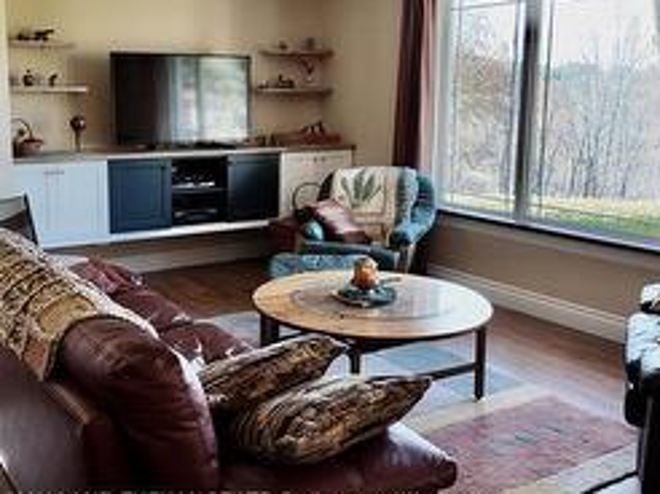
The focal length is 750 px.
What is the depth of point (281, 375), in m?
1.788
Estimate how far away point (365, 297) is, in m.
3.178
